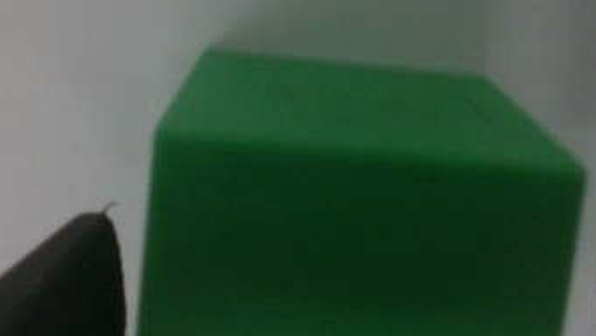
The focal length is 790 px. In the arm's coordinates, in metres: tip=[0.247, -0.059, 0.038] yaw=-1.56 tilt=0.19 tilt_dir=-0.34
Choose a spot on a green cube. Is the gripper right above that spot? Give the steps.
Green cube: at (363, 222)
Where the gripper would land: (369, 258)
Offset right in the picture ≈ -0.002 m
Offset up in the picture ≈ 0.013 m
Picture right, in the arm's axes = (cos(yaw), sin(yaw)) = (cos(-1.56), sin(-1.56)) = (0.011, -1.000)
Picture up, in the arm's axes = (-sin(yaw), cos(yaw)) = (1.000, 0.011)
Move = offset right · picture right + offset up · picture up = -0.002 · (0.011, -1.000) + 0.013 · (1.000, 0.011) = (0.013, 0.002) m
New position = tip + move = (0.247, -0.059) + (0.013, 0.002) = (0.260, -0.057) m
Length of the move = √(0.013² + 0.002²) = 0.013 m
Lined up (within 0.02 m)? 0.013 < 0.02, so yes
